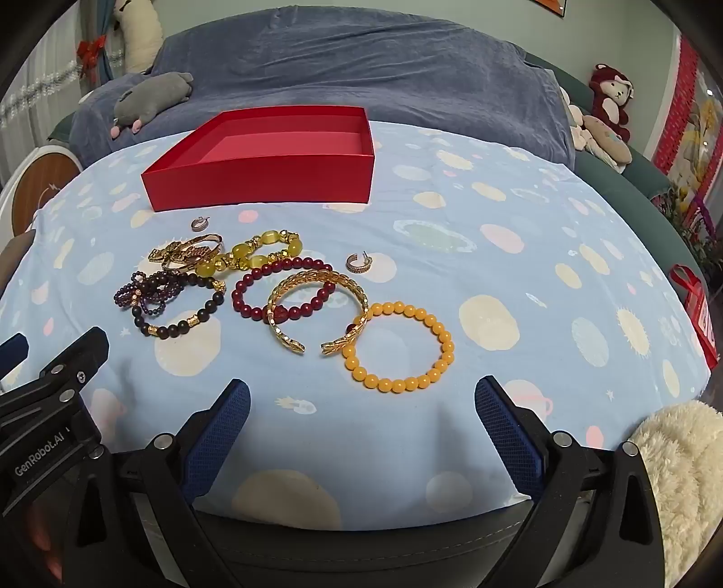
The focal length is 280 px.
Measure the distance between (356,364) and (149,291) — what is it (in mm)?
158

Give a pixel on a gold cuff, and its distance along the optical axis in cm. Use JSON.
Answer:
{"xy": [316, 310], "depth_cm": 17.4}

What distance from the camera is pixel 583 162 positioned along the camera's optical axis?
0.873 m

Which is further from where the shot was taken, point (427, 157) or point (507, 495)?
point (427, 157)

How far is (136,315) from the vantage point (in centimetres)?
14.6

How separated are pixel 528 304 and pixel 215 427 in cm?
21.9

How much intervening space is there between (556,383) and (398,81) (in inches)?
50.51

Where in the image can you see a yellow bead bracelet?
(257, 253)

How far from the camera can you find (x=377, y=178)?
0.297 metres

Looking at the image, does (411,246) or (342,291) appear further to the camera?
(411,246)

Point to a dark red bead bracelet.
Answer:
[280,314]

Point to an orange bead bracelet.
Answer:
(399, 345)

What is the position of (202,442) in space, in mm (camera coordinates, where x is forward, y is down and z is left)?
(68, 42, 49)

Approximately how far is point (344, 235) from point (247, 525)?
0.686 feet

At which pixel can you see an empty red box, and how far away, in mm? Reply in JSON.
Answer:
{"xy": [266, 180], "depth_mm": 228}

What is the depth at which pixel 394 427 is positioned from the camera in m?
0.132

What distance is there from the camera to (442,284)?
199 millimetres

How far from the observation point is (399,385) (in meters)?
0.145

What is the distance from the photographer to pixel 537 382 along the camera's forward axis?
5.97 inches

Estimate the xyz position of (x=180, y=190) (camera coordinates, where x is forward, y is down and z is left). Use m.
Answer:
(0.221, -0.114, 0.183)

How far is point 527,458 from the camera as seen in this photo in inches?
2.55

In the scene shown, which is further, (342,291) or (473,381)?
(342,291)

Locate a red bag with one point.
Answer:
[697,308]
